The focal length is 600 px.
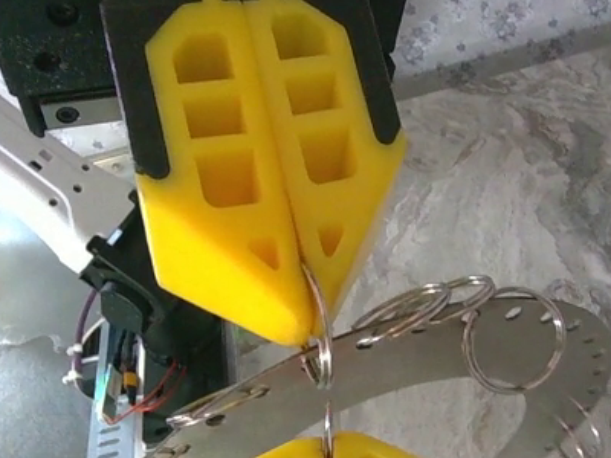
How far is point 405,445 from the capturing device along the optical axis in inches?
16.63

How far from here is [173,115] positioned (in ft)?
0.346

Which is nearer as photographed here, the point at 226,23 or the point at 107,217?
the point at 226,23

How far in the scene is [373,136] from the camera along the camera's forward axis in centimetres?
11.2

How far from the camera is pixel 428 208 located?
1.883ft

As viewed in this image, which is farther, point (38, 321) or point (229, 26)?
point (38, 321)

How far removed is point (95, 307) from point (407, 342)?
1.674ft

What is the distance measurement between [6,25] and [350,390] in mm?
106

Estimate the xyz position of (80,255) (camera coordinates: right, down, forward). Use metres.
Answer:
(-0.154, 0.018, 0.411)

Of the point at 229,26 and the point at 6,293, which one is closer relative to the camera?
the point at 229,26

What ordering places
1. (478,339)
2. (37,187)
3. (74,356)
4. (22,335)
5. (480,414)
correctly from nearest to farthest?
(478,339) < (37,187) < (480,414) < (74,356) < (22,335)

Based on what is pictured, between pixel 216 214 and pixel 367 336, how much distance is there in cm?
4.0

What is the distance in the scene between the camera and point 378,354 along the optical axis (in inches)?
4.81

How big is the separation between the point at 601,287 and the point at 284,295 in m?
0.447

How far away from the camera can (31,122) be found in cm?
16.0

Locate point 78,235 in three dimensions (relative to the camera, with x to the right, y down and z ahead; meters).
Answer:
(-0.152, 0.005, 0.404)

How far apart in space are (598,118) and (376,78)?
578 mm

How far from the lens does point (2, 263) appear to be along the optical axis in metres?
0.652

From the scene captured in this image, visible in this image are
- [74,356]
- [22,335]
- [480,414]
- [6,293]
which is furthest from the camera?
[6,293]

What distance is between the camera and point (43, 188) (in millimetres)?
401

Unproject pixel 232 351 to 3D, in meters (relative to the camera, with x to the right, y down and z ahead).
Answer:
(-0.062, 0.105, 0.509)

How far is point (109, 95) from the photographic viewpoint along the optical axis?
15.7 cm

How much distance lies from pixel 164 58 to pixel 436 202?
1.622ft
